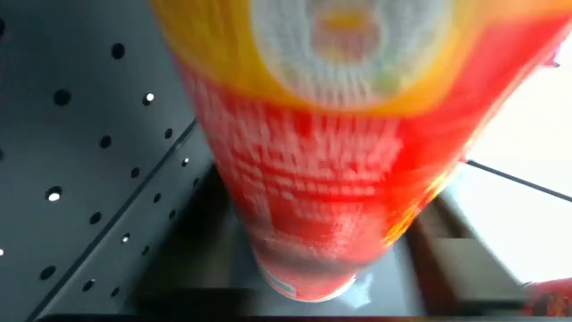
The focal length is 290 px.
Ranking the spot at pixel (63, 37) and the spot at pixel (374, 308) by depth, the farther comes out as the spot at pixel (374, 308).
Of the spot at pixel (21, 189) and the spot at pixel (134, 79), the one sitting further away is the spot at pixel (134, 79).
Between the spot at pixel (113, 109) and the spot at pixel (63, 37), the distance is 1 inch.
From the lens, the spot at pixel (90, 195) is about 4 inches away.
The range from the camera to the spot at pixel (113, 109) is 4 inches.
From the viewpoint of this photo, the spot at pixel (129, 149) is 5 inches away.
